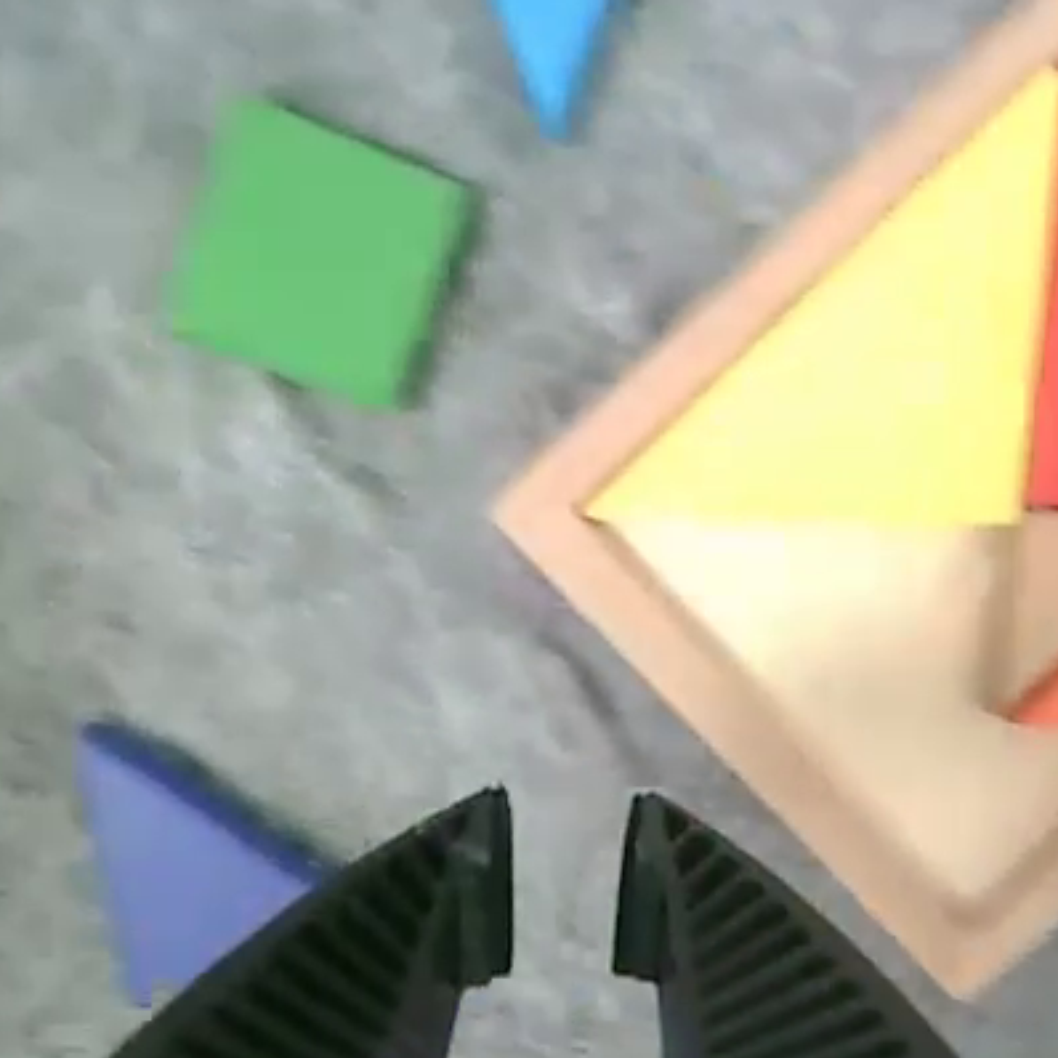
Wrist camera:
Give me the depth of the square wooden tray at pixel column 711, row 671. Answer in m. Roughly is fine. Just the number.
0.20
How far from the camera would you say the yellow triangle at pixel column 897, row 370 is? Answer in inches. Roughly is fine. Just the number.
7
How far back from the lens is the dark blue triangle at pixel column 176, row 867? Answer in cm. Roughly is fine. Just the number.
19
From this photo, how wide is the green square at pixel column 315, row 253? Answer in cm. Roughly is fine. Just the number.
4
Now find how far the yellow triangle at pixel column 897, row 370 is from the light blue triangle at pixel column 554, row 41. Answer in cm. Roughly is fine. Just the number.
7
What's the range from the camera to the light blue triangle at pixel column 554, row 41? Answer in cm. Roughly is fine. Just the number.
18
